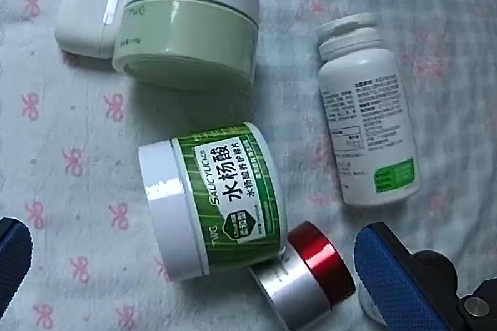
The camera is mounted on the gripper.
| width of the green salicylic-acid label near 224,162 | 3 cm. |
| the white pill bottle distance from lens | 19 cm. |
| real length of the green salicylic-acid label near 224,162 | 6 cm. |
